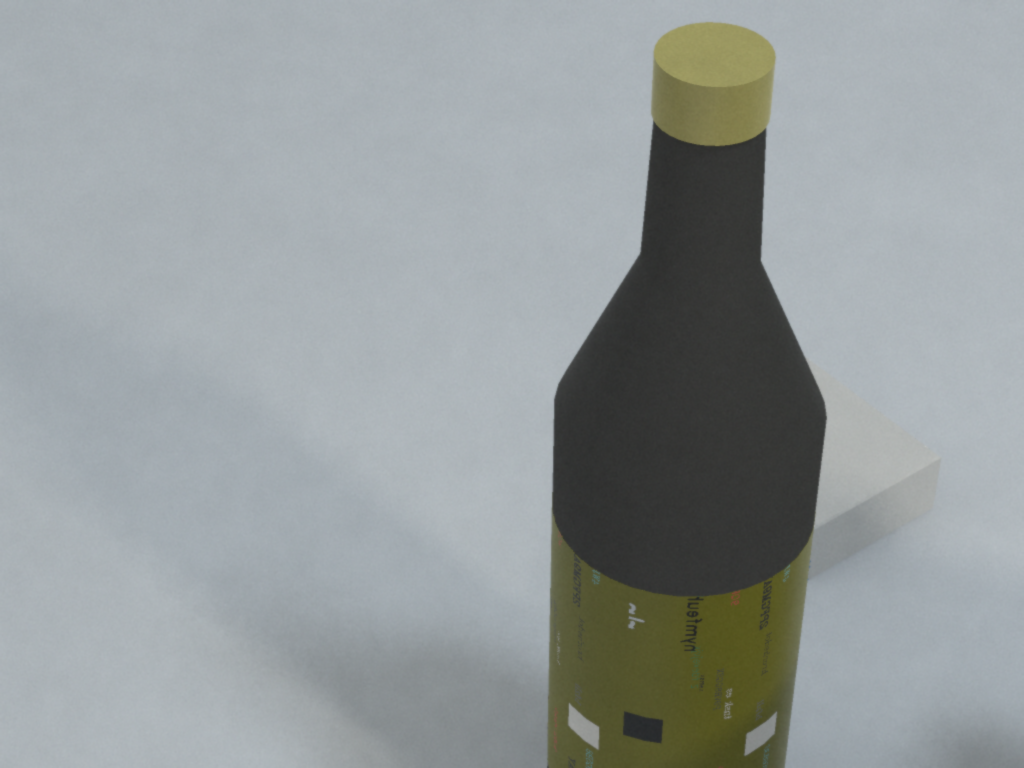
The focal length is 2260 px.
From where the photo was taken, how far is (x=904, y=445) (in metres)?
0.858

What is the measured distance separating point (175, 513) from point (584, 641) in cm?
26.2

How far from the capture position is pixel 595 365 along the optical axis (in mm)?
610

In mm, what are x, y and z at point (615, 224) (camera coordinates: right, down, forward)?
(46, -71, 1012)

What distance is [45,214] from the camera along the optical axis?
1.017 m

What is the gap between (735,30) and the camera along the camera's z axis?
565 millimetres

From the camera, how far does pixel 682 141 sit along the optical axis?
0.559 m

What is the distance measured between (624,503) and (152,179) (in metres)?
0.487

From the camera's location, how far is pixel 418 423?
0.909 meters

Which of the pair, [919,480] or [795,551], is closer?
[795,551]

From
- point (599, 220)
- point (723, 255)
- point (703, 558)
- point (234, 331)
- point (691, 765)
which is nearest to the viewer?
point (723, 255)

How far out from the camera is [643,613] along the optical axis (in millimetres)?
633

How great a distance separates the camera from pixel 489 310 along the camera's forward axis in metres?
0.965

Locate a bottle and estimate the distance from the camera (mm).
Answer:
(686, 454), 598 mm

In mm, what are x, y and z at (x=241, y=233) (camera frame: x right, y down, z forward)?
(-120, -67, 1007)

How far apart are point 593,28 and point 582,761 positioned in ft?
1.770

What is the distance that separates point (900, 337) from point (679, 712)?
1.106 ft

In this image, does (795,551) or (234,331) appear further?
(234,331)
